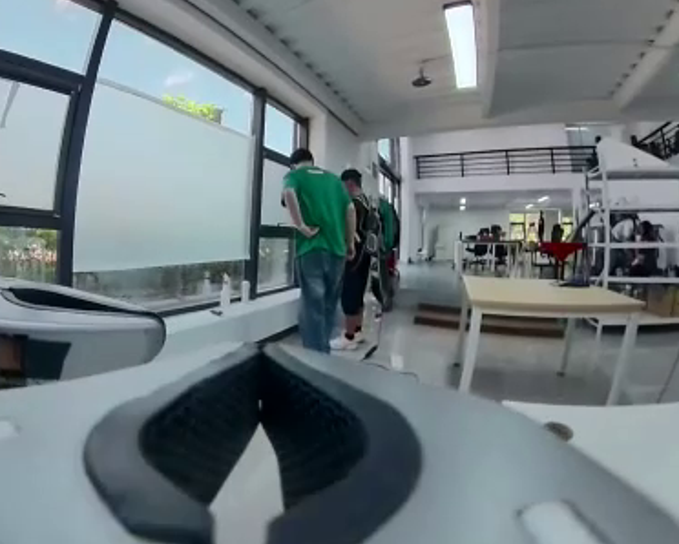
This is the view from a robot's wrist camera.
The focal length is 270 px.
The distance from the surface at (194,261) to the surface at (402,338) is 7.2 ft.
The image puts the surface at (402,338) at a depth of 9.8 ft.
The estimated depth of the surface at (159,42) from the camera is 4.2 ft.
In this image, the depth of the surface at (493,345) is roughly 9.3 ft.
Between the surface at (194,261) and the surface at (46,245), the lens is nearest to the surface at (46,245).
